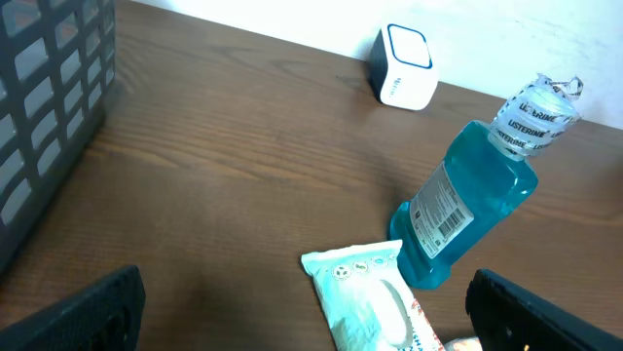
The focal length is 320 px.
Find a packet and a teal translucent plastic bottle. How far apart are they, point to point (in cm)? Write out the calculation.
Packet: at (377, 321), depth ~ 20.4 cm
Teal translucent plastic bottle: at (483, 180), depth ~ 20.9 cm
Difference across the image ~ 11.5 cm
Depth difference = 20.9 - 20.4 = 0.5 cm
Distance = sqrt(difference across the image**2 + depth difference**2) = sqrt(11.5**2 + 0.5**2) = 11.5 cm
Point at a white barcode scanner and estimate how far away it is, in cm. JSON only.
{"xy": [403, 69], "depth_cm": 45.6}
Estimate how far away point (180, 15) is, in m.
0.500
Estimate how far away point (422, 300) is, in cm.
26.5
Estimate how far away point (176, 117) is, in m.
0.332
